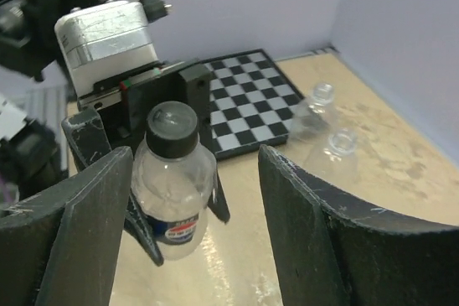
**Fingertips: closer than 100 mm to the black cap?
A. Yes
B. No**
A

**Fingertips: closer than 30 mm to the bottle near (175,168)?
A. Yes
B. No**
B

